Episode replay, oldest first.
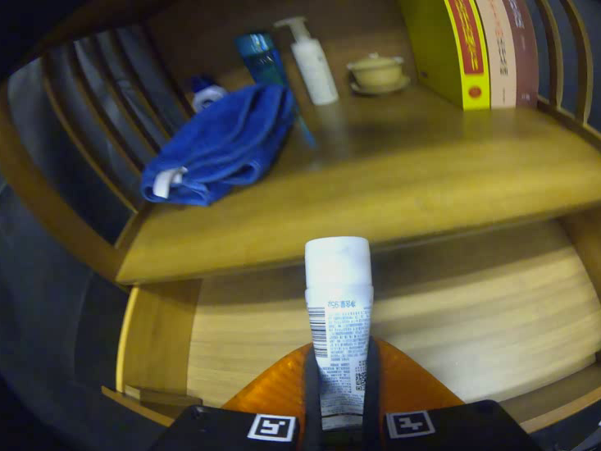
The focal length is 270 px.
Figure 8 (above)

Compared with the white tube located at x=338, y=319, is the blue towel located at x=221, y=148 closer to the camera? no
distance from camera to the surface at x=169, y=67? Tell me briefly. About 357 mm.
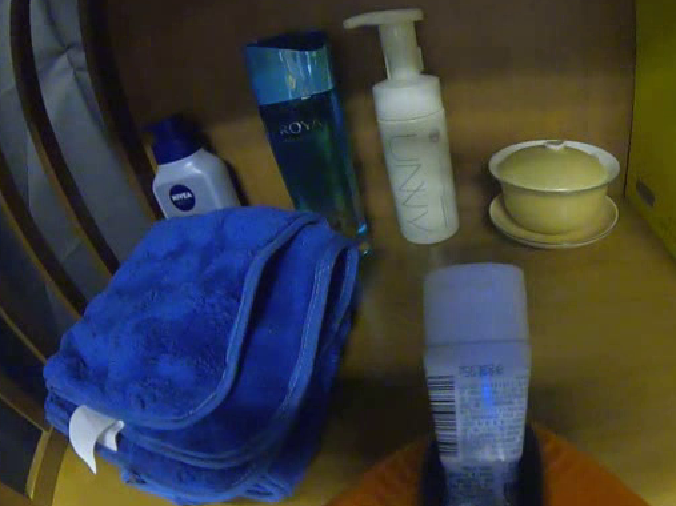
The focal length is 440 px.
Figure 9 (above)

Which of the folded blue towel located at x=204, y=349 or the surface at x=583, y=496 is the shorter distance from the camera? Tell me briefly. The surface at x=583, y=496, it seems.
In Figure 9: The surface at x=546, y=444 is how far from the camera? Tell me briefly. Approximately 110 mm.
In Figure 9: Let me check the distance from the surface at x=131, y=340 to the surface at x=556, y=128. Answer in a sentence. The distance is about 311 mm.
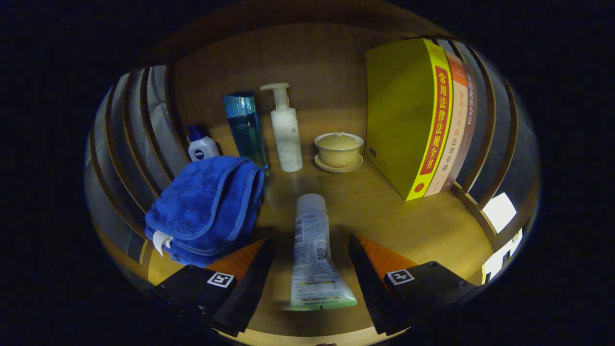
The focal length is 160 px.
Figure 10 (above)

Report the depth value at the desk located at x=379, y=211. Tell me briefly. Somewhere near 202 mm.
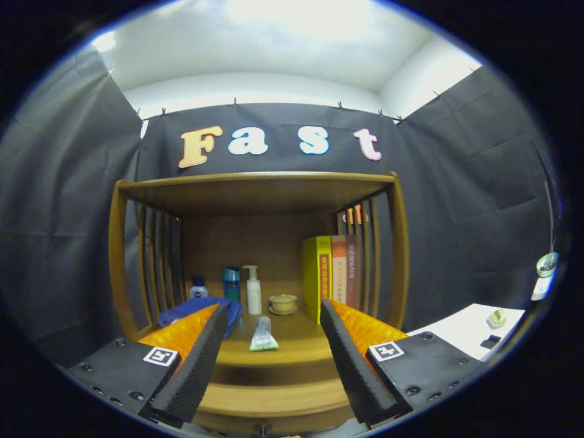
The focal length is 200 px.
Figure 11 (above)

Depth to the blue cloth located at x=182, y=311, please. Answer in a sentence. Its depth is about 391 mm.
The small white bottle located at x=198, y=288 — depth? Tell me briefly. About 546 mm.
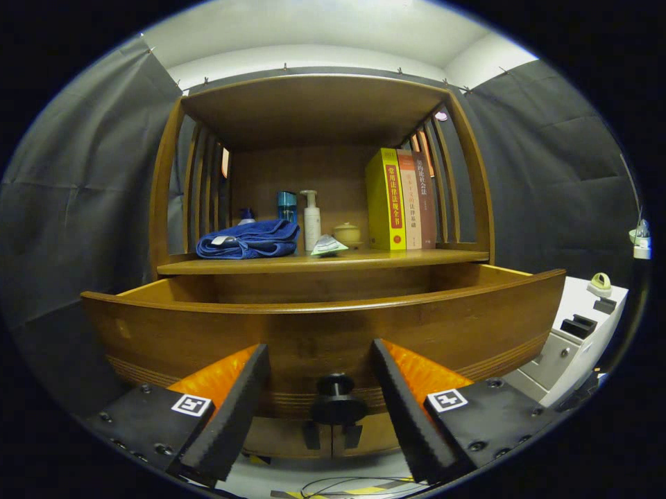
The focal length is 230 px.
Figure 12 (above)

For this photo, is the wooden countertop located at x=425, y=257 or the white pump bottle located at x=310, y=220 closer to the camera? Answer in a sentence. The wooden countertop is the nearer one.
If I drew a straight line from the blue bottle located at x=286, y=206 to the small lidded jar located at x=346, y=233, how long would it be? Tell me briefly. approx 178 mm
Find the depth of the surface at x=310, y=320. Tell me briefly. About 142 mm from the camera.
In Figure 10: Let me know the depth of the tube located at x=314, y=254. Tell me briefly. Estimated at 126 mm.
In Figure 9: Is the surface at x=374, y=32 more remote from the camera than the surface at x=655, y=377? yes
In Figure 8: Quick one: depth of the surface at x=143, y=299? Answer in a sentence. It's 246 mm away.
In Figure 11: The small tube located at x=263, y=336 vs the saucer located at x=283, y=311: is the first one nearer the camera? yes
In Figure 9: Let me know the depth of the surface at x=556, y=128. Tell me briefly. Looks like 277 mm.
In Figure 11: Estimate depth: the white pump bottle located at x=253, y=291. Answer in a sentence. Its depth is about 569 mm.
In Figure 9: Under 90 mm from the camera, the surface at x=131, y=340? no
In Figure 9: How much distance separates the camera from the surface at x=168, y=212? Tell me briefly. Looks like 339 mm.
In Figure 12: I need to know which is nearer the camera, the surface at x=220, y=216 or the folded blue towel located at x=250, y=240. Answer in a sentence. The folded blue towel located at x=250, y=240 is nearer the lens.
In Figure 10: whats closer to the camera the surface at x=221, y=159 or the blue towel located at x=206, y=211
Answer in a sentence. The blue towel located at x=206, y=211 is closest.
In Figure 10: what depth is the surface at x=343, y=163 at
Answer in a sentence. I'd say 264 mm.
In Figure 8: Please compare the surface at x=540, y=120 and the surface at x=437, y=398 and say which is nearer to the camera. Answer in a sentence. The nearer one is the surface at x=437, y=398.
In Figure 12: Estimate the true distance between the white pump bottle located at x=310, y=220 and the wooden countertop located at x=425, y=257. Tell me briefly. Roughly 356 mm in a straight line.
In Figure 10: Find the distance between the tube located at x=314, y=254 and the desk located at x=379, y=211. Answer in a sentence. I'd say 122 mm.
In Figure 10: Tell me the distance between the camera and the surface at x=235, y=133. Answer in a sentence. The depth is 222 mm.
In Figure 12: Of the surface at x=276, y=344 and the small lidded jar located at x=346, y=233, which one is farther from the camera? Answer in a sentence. The small lidded jar located at x=346, y=233 is more distant.
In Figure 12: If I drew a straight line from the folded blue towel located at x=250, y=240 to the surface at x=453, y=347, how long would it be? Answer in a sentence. That's roughly 354 mm.
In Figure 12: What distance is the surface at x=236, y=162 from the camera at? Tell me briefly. Approximately 627 mm.
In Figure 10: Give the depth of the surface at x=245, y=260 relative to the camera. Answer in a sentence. Its depth is about 95 mm.
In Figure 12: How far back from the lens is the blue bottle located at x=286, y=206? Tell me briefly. Around 576 mm.
